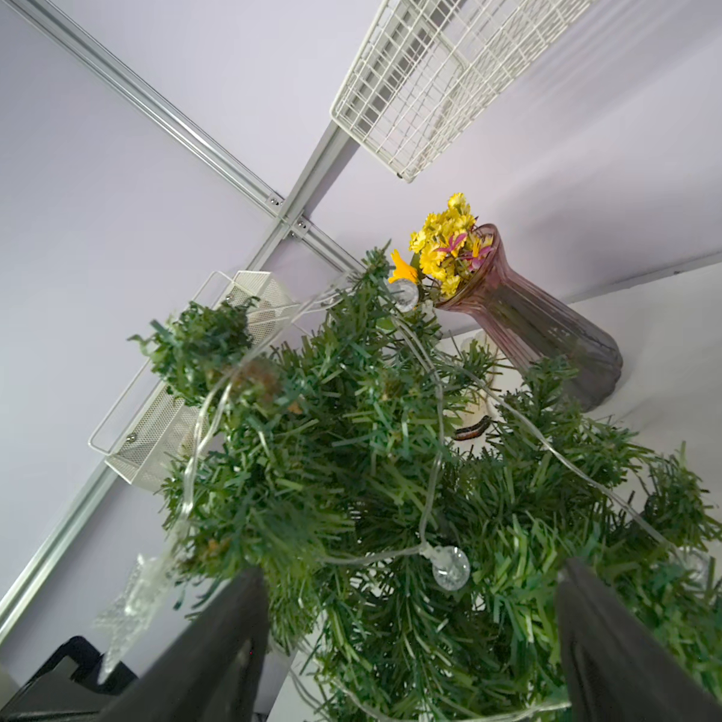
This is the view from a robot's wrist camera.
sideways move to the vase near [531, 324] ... right 12.7 cm
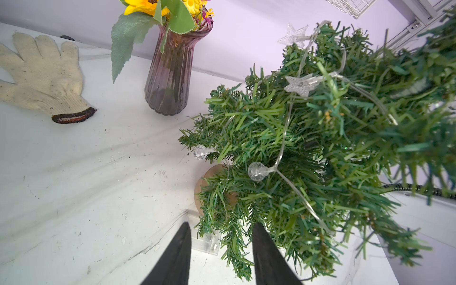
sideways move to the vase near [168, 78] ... left 11.0 cm
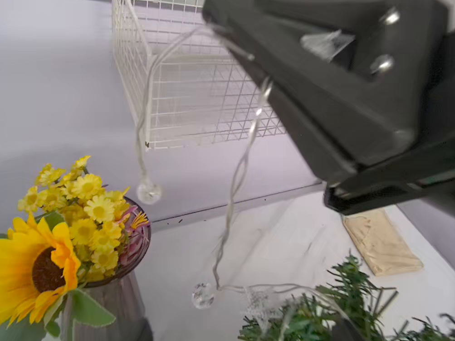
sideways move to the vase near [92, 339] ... left 17.9 cm
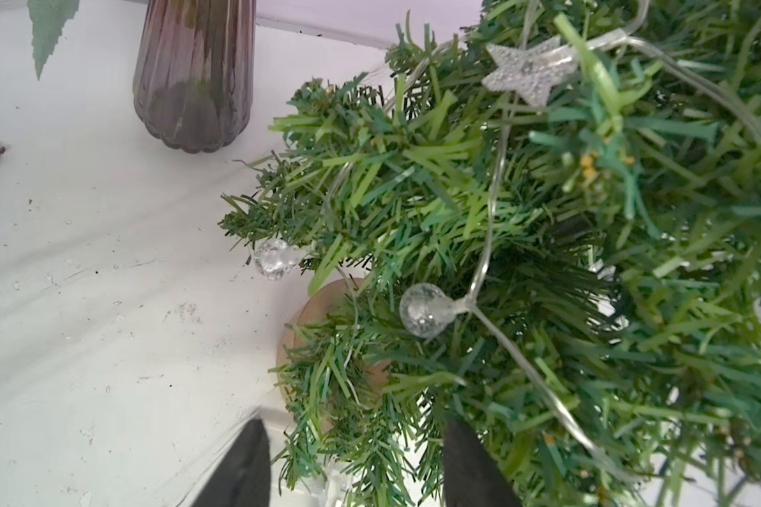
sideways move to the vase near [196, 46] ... left 12.0 cm
